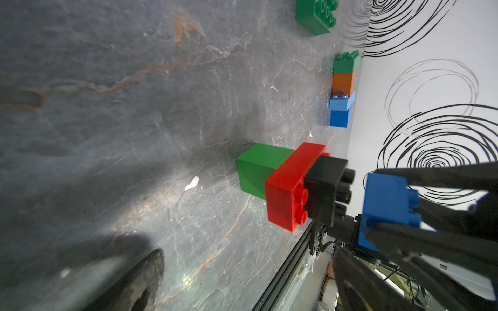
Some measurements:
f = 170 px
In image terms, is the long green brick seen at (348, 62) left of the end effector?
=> no
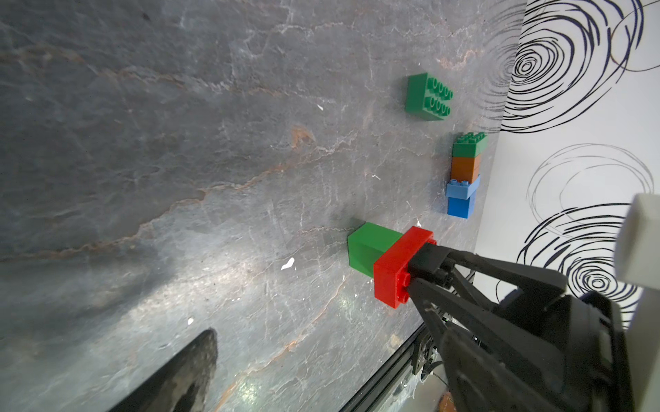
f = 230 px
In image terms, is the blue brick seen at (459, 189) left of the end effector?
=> no
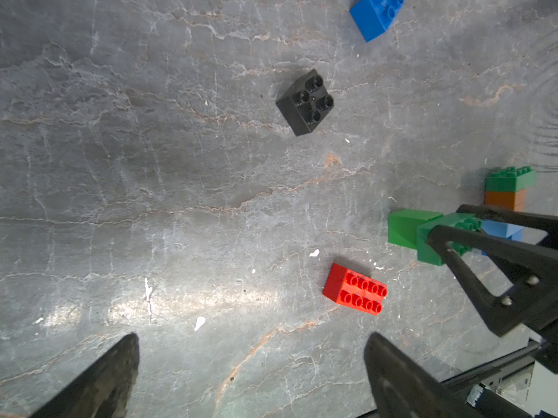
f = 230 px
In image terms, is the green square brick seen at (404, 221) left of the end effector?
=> no
